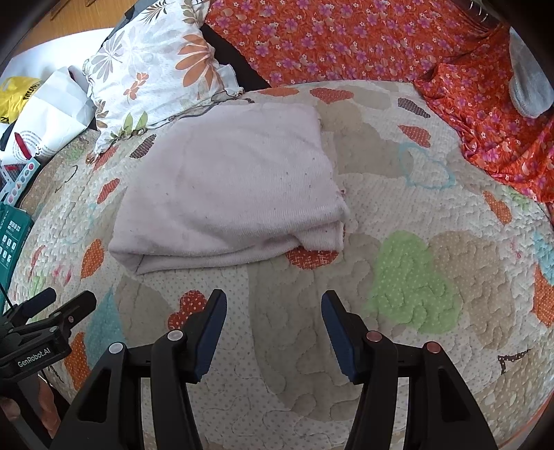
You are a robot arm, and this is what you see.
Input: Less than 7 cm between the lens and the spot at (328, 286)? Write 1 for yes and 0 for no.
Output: 0
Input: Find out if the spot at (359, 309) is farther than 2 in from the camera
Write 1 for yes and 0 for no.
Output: 1
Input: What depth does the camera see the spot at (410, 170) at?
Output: about 21.6 cm
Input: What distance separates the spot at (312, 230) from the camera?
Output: about 15.3 cm
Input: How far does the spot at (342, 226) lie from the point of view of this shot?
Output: about 15.5 cm
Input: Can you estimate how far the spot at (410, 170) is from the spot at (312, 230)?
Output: about 17.6 cm
